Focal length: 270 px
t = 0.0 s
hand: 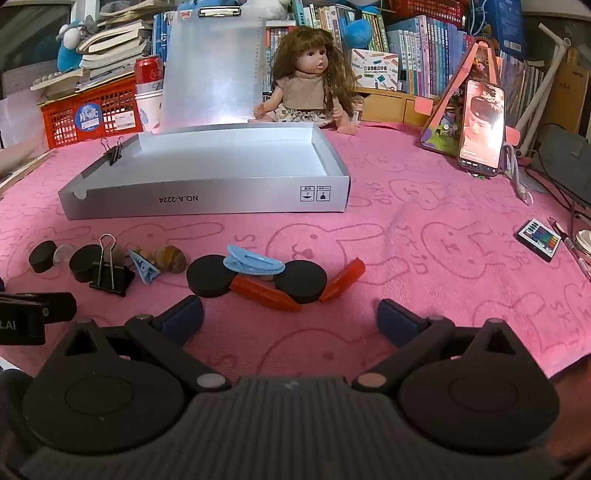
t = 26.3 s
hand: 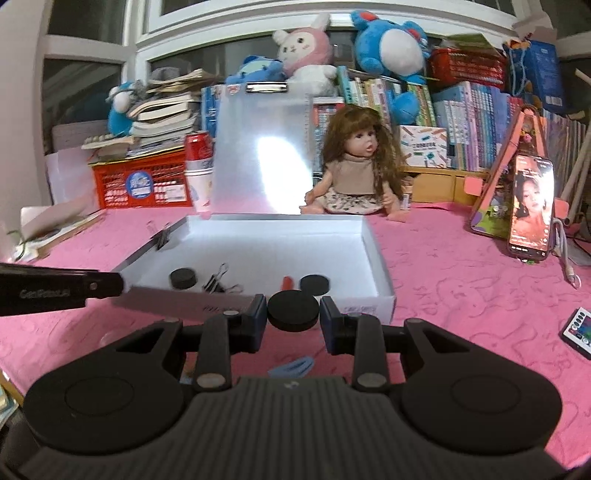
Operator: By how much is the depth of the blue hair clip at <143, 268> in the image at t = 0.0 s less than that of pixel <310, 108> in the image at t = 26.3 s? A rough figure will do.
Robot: 415 millimeters
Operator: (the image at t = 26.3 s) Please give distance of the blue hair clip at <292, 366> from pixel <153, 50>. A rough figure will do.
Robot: 1080 millimeters
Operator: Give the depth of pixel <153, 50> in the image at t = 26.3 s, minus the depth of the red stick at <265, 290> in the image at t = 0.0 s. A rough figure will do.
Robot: 586 millimeters
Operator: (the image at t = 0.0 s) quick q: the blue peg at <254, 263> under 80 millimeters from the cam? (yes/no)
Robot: no
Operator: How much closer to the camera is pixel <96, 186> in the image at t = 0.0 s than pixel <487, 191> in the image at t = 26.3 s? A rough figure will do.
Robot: 118 millimeters
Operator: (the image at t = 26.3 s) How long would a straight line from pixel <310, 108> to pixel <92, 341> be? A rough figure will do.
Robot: 593 millimeters
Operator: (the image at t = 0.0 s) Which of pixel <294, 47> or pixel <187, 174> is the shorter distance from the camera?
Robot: pixel <187, 174>
